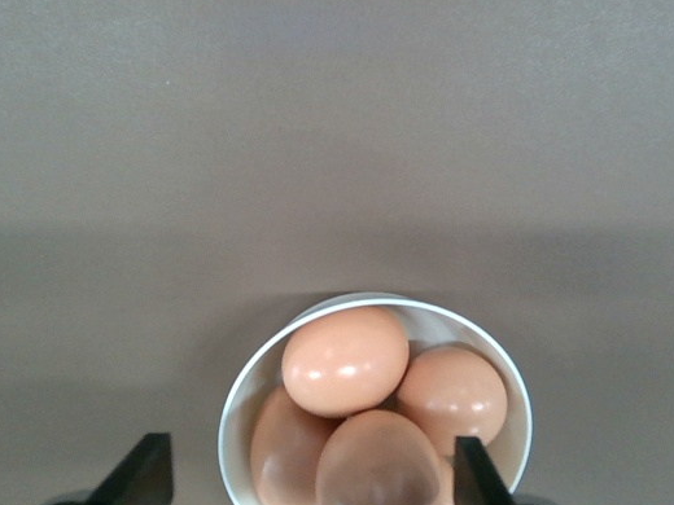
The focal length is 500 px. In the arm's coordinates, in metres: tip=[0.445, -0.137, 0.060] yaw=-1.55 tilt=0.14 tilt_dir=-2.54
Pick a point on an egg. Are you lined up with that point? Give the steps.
Egg: at (345, 360)
Going straight down, the gripper lands at: (316, 418)
Gap right in the picture: about 0.011 m
Gap up in the picture: about 0.023 m
Picture right, in the arm's axes = (cos(yaw), sin(yaw)) = (cos(-1.55), sin(-1.55)) = (0.021, -1.000)
Picture up, in the arm's axes = (-sin(yaw), cos(yaw)) = (1.000, 0.021)
Move = gap right * picture right + gap up * picture up = 0.011 * (0.021, -1.000) + 0.023 * (1.000, 0.021) = (0.023, -0.011) m
Goal = tip + move = (0.445, -0.137) + (0.023, -0.011) = (0.468, -0.148) m
Distance to move = sqrt(0.023^2 + (-0.011)^2) = 0.025 m
Lined up (within 0.02 m)? 0.025 >= 0.02, so no
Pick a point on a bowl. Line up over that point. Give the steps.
Bowl: at (432, 325)
Going straight down, the gripper lands at: (316, 418)
Gap right in the picture: about 0.049 m
Gap up in the picture: about 0.026 m
Picture right, in the arm's axes = (cos(yaw), sin(yaw)) = (cos(-1.55), sin(-1.55)) = (0.021, -1.000)
Picture up, in the arm's axes = (-sin(yaw), cos(yaw)) = (1.000, 0.021)
Move = gap right * picture right + gap up * picture up = 0.049 * (0.021, -1.000) + 0.026 * (1.000, 0.021) = (0.027, -0.048) m
Goal = tip + move = (0.445, -0.137) + (0.027, -0.048) = (0.472, -0.185) m
Distance to move = sqrt(0.027^2 + (-0.048)^2) = 0.055 m
Already lined up (within 0.02 m)? 0.055 >= 0.02, so no
